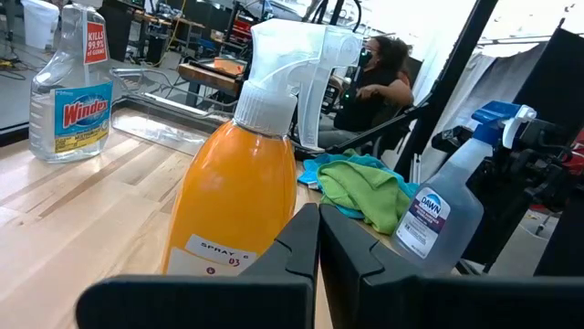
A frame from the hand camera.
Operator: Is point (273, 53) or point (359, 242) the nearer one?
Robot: It looks like point (359, 242) is nearer.
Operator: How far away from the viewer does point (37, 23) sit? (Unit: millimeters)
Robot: Point (37, 23) sits about 4264 mm away.
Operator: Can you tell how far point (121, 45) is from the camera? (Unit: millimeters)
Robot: Around 5214 mm.
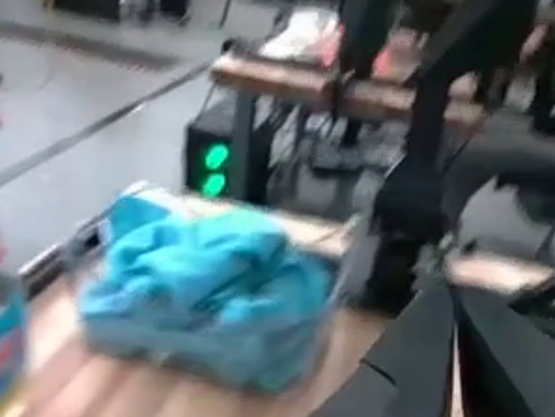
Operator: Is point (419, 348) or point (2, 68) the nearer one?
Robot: It looks like point (419, 348) is nearer.
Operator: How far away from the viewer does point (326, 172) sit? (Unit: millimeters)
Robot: Point (326, 172) sits about 2821 mm away.
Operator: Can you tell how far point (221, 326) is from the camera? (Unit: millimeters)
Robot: Around 564 mm.
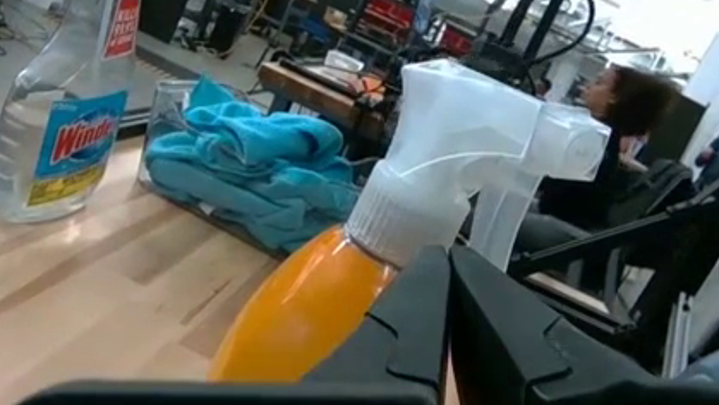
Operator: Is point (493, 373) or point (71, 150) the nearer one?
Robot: It looks like point (493, 373) is nearer.
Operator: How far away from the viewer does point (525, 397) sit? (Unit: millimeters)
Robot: Point (525, 397) sits about 61 mm away.
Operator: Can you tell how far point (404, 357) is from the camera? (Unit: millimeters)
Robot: Around 64 mm.
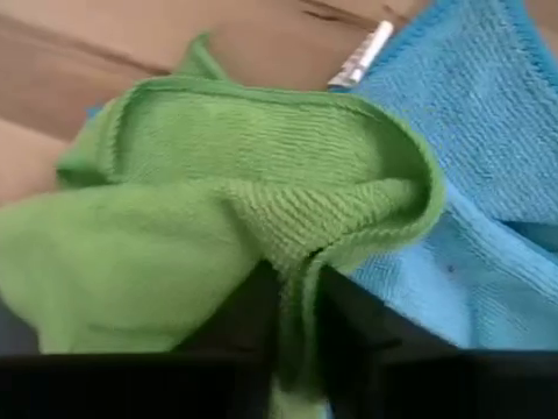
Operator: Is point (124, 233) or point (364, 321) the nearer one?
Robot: It looks like point (364, 321) is nearer.
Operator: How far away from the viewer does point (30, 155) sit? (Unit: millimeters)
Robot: Point (30, 155) sits about 153 mm away.
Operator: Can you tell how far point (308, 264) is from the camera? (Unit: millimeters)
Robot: Around 94 mm.
